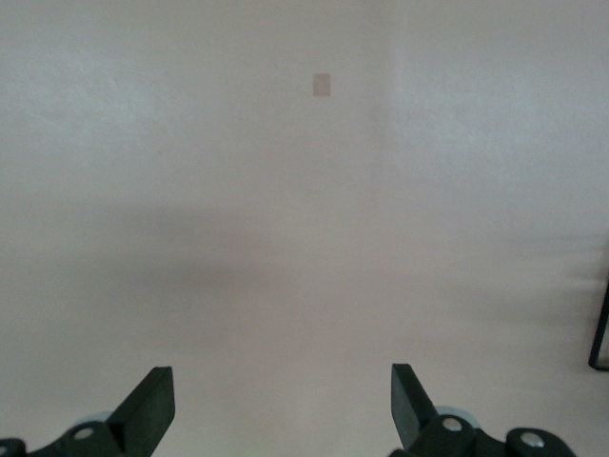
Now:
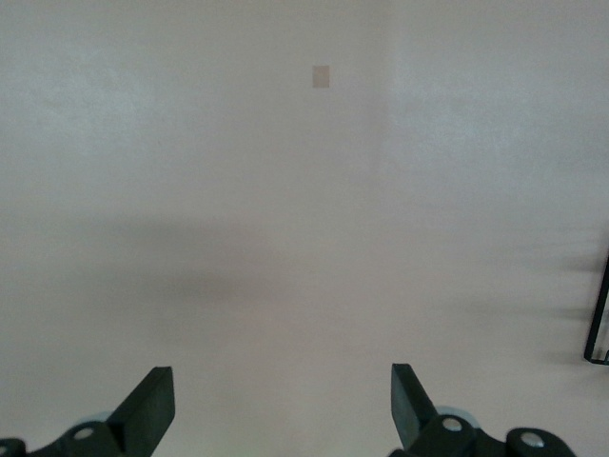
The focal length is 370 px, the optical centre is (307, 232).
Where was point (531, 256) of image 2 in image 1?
[534, 264]
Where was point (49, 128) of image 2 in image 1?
[49, 138]
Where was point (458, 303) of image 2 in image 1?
[460, 311]
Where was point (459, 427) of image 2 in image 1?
on the gripper
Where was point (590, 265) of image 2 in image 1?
[594, 273]
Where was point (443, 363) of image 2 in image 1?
[446, 370]
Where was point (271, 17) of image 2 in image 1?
[271, 25]
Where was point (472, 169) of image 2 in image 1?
[475, 177]
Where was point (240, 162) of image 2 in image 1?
[240, 171]
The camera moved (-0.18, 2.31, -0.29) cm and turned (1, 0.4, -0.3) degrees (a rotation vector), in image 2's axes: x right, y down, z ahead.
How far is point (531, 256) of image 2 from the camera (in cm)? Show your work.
Same point in image 1: (534, 264)
Lens distortion: small
Without the rotation = (534, 264) rotated by (-1, -0.4, 0.3) degrees = (531, 272)
Shift in y = 272 - 256 = 16 px
Pixels from centre = 272 - 232 = 40 px
Depth = (focal length * move down - pixels from centre * move ahead) / shift = (370 * 2.31 - 40 * (-0.29)) / 16 = (854.7 - (-11.6)) / 16 = 866.3 / 16 = 54.1 cm
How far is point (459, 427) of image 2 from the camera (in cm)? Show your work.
Same point in image 1: it moves with the camera, so can't triangulate
Depth ≈ 10.1 cm
